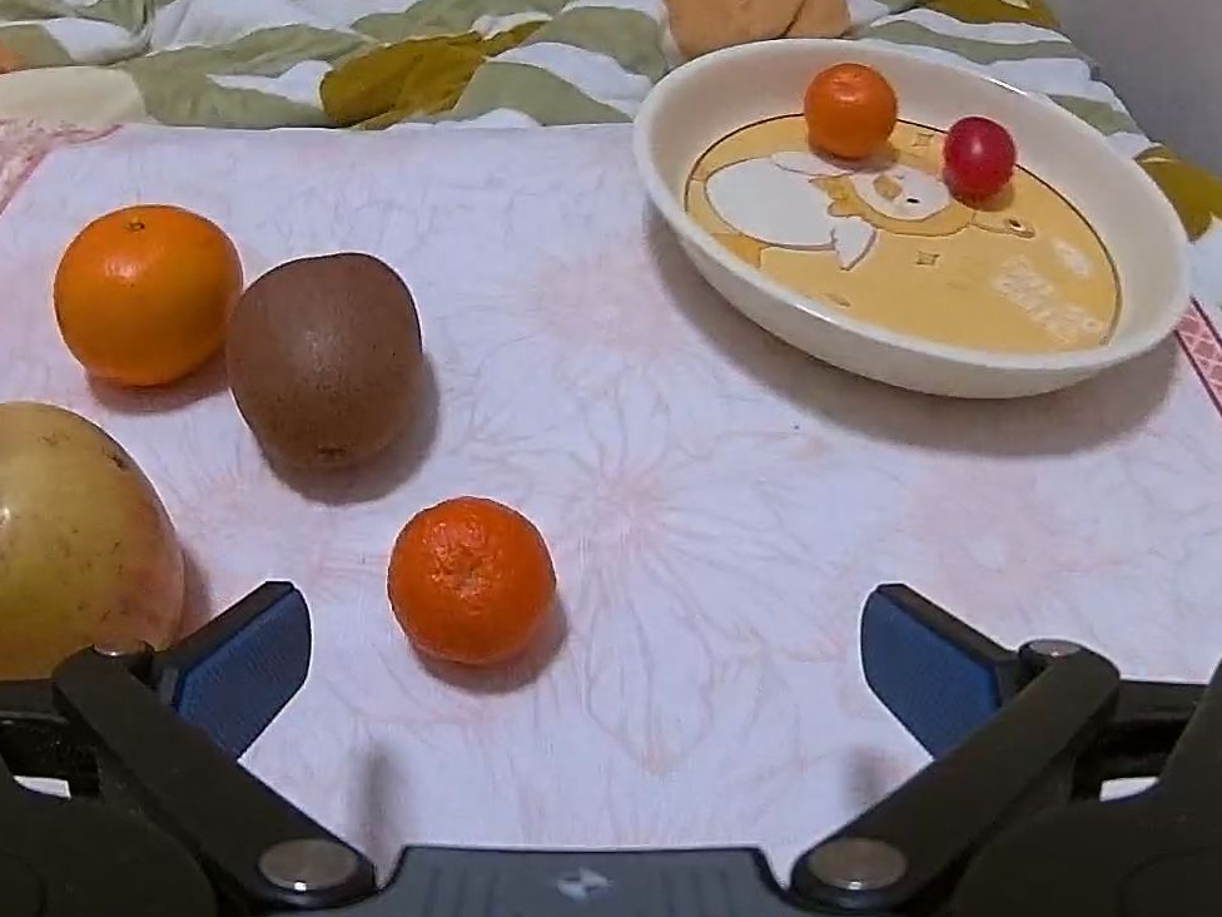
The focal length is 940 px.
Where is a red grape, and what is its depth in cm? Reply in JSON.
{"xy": [979, 158], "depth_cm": 32.4}
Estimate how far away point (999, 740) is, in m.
0.07
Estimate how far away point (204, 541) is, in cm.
22.1
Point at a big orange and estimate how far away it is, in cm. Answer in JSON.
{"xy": [144, 282], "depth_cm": 23.7}
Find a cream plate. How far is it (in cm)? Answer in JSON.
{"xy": [862, 266], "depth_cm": 30.1}
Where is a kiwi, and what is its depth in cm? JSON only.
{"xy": [326, 356], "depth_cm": 22.2}
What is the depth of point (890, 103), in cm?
33.4
